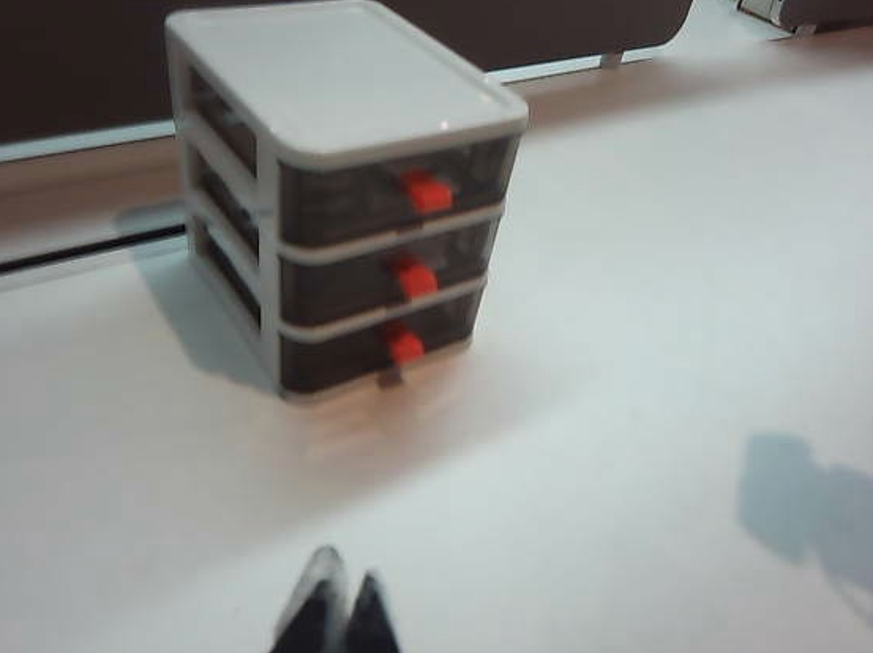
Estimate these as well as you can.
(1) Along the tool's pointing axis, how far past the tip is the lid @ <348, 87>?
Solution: Something like 28.9cm.
